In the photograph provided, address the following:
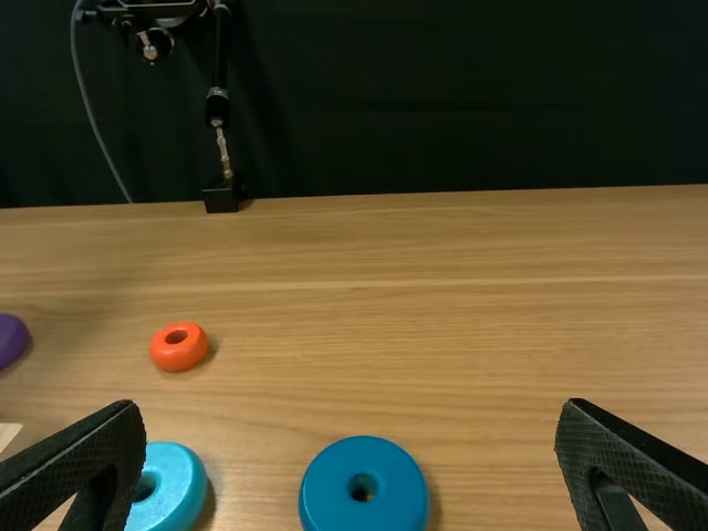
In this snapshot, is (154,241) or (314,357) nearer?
(314,357)

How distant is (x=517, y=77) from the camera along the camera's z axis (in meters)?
0.61

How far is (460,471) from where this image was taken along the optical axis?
245 millimetres

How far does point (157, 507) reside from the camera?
217mm

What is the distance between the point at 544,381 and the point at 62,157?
31.91 inches

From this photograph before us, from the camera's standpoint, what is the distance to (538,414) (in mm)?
276

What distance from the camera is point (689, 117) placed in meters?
0.61

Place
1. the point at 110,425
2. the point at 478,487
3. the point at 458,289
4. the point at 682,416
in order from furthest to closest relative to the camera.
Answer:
the point at 458,289 → the point at 682,416 → the point at 478,487 → the point at 110,425

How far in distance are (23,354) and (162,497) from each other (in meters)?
0.23

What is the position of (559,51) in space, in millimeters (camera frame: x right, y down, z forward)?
(293, -299, 587)

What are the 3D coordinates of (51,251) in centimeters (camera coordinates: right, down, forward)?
(-36.7, -2.0, 52.8)

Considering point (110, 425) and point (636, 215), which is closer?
point (110, 425)

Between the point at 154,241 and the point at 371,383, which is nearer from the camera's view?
the point at 371,383

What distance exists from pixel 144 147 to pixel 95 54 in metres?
0.15

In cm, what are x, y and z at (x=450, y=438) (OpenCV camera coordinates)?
(6.4, 10.6, 26.5)

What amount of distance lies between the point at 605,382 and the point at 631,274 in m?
0.16

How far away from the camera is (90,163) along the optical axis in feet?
2.41

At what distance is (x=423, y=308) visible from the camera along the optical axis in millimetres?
380

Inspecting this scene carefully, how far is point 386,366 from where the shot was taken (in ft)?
1.05

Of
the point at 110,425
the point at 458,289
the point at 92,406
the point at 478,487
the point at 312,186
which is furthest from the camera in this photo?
the point at 312,186

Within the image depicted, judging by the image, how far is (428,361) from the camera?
32.4cm

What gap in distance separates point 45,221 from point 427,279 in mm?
552

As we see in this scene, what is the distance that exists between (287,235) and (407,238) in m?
0.14
